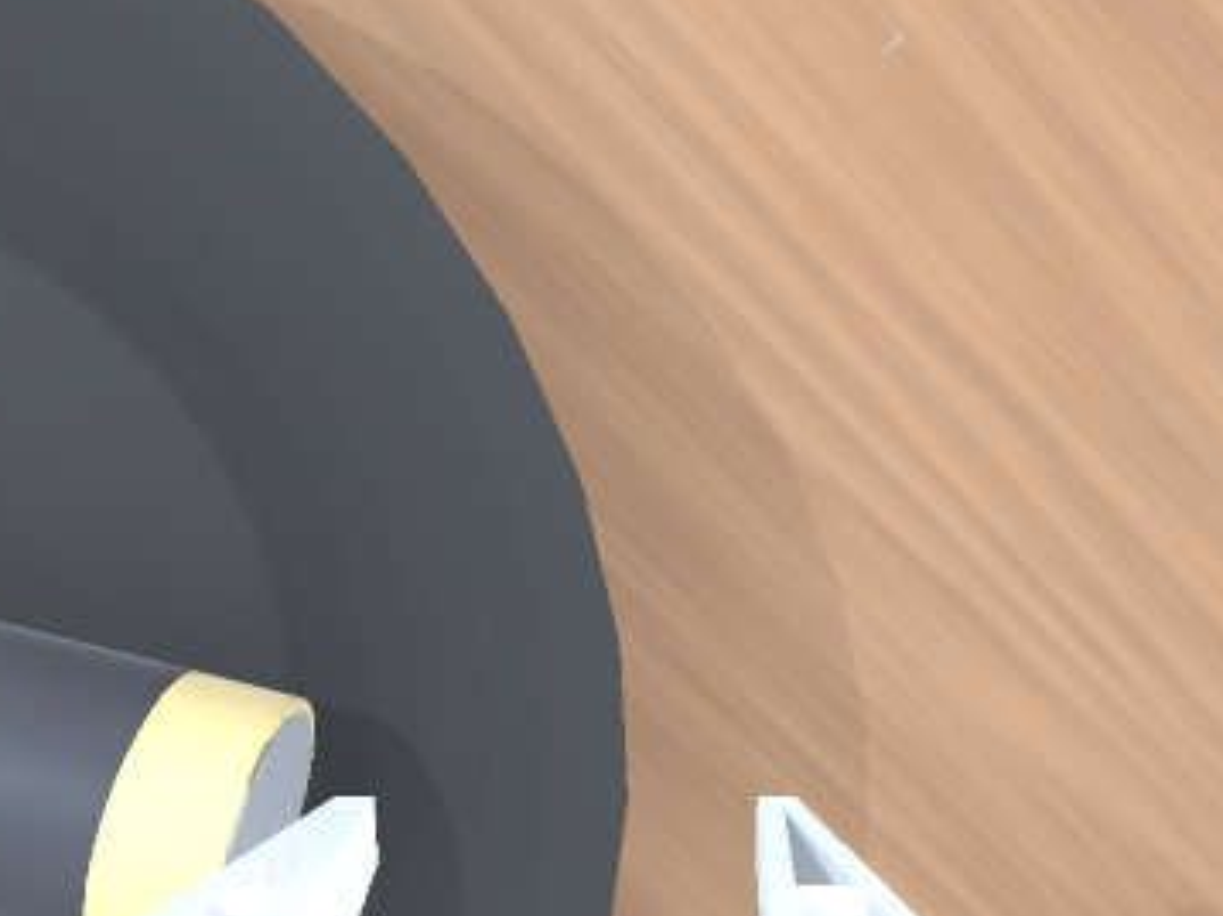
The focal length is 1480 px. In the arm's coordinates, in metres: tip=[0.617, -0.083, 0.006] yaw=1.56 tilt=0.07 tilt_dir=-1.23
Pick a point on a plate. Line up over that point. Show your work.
Plate: at (93, 422)
Spot straight below the gripper: (599, 723)
Error right in the image ≈ -0.051 m
Error up in the image ≈ 0.021 m
Image right, in the arm's axes = (cos(yaw), sin(yaw)) = (cos(1.56), sin(1.56)) = (0.011, 1.000)
Image up, in the arm's axes = (-sin(yaw), cos(yaw)) = (-1.000, 0.011)
Move = error right * image right + error up * image up = -0.051 * (0.011, 1.000) + 0.021 * (-1.000, 0.011) = (-0.022, -0.051) m
Target = tip + move = (0.617, -0.083) + (-0.022, -0.051) = (0.595, -0.134) m
Length of the move = sqrt((-0.022)^2 + (-0.051)^2) = 0.056 m
Lined up already (within 0.02 m)? 0.056 >= 0.02, so no
